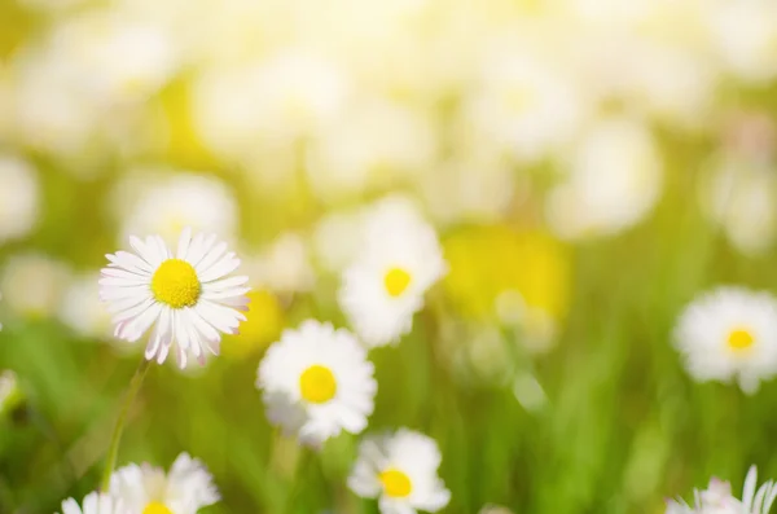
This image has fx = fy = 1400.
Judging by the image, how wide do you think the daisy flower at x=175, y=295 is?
2 cm

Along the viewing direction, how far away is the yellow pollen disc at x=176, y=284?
21 cm

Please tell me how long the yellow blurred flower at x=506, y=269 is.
3 cm

